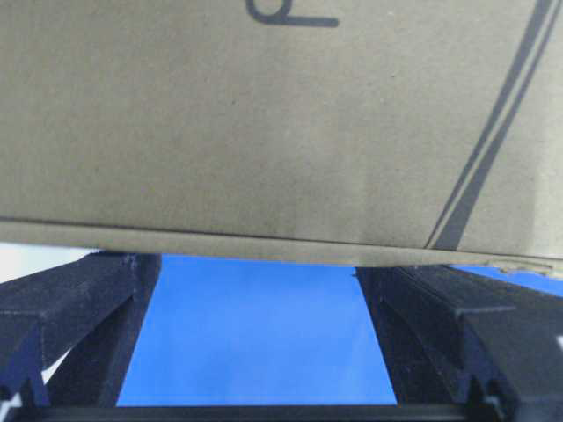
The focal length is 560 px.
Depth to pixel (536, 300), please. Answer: 0.095 m
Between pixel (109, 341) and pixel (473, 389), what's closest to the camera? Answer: Pixel (473, 389)
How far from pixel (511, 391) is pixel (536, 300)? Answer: 0.019 m
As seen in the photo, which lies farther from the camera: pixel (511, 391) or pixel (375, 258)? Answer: Pixel (375, 258)
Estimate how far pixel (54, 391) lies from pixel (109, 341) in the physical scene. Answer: 0.017 m
